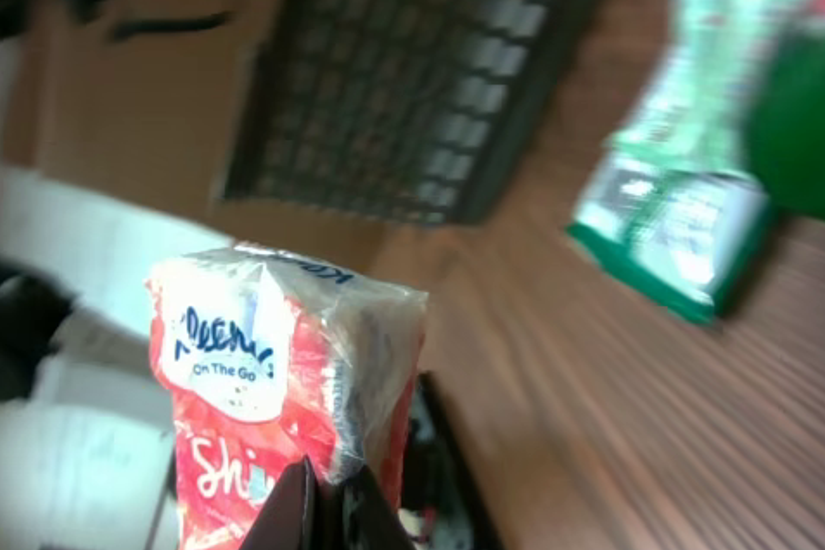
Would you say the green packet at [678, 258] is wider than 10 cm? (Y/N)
N
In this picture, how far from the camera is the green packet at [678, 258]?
31.0 cm
